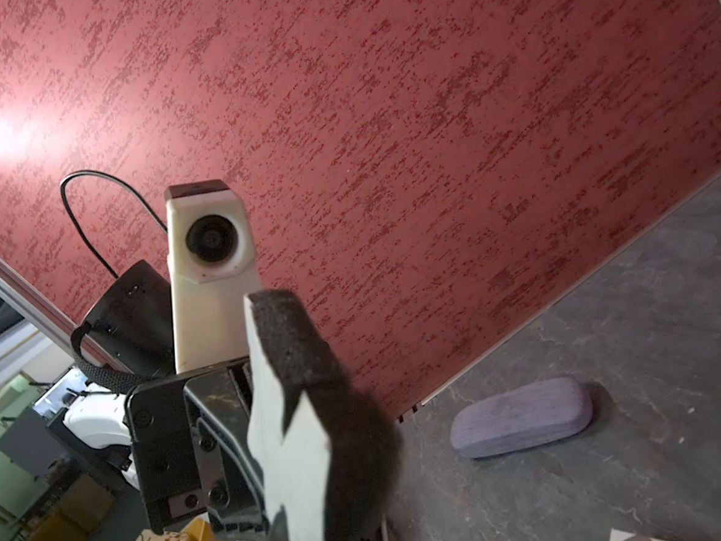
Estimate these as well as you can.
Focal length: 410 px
How long does the purple case located at column 521, row 418 measure from end to end?
154 mm.
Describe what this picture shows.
A robot gripper with dark foam-like padding is seen beside a grey marbled surface holding a rounded oblong object, with a textured wall behind.
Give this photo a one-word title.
Gripper
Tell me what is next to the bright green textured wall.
The textured wall is red, not green.
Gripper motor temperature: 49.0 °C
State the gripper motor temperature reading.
49.0 °C
